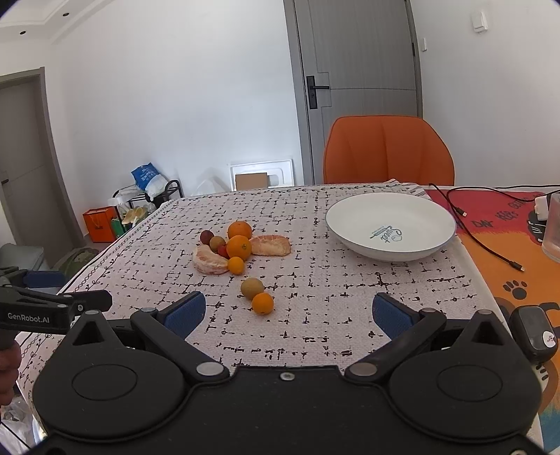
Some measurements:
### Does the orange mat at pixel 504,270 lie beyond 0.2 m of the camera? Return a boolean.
True

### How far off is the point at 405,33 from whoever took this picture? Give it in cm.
127.3

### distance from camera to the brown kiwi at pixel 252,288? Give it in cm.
30.2

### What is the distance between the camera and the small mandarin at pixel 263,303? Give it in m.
0.278

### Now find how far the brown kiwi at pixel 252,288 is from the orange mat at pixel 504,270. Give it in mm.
360

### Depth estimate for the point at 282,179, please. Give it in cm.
186.9

